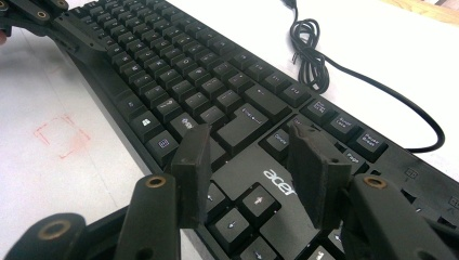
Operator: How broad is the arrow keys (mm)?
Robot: 17
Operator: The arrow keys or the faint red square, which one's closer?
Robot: arrow keys
